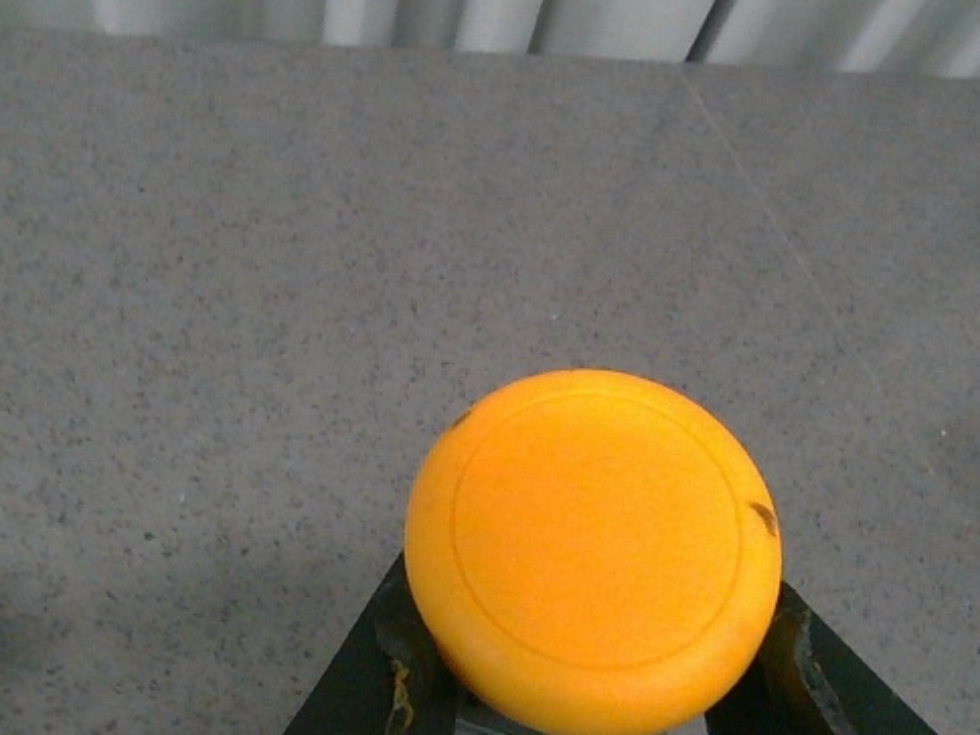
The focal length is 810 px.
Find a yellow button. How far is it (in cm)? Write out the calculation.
Pixel: (594, 537)
Endpoints: (510, 384), (679, 721)
Size in pixels = sqrt((679 - 510)^2 + (721 - 384)^2) = 377 px
True size ≈ 3.6 cm
Distance = focal length * true size / size in pixels = 810 * 3.6 / 377 = 7.7 cm
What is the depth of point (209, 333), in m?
0.312
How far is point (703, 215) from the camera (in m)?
0.439
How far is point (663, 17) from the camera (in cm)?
50.2
